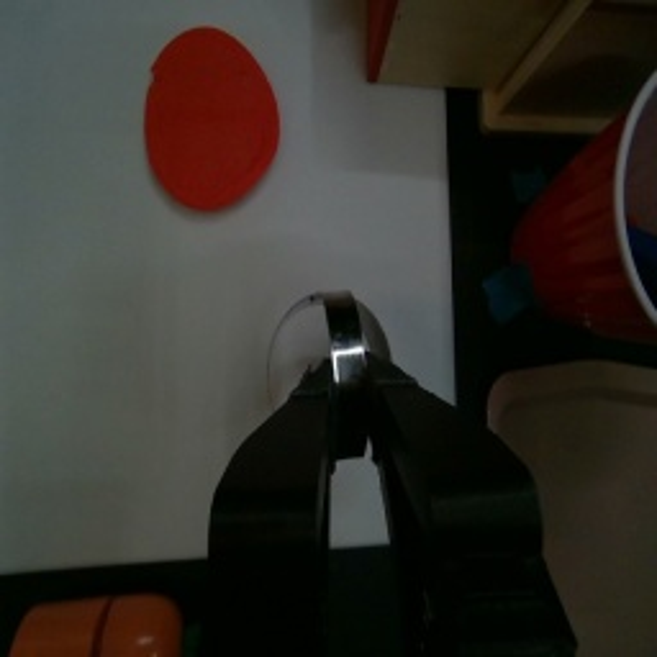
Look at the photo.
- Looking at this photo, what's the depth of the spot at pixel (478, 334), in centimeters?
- 21.4 cm
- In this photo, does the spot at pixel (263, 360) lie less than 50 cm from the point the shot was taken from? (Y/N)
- Y
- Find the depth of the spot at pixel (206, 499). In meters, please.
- 0.199 m
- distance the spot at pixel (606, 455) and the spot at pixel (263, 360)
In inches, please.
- 7.5 in
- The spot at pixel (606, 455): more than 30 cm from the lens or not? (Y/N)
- N
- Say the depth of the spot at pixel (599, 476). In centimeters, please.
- 21.8 cm
